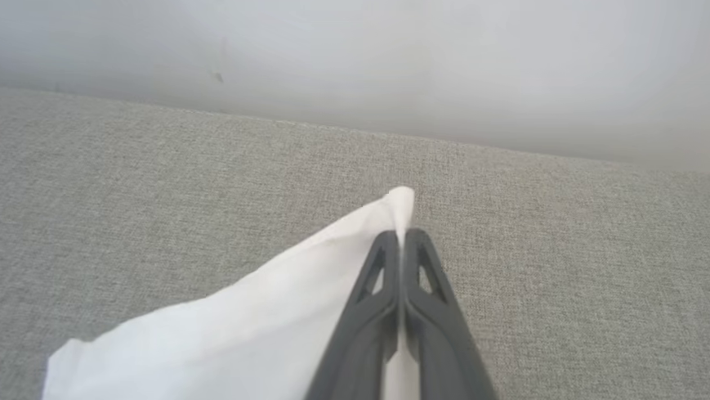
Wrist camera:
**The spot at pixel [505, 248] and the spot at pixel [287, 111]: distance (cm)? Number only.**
27.7

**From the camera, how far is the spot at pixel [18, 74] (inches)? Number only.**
16.4

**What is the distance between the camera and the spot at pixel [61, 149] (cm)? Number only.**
21.4

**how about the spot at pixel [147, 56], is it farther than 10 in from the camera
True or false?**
True

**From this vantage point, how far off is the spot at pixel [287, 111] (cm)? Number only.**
38.9

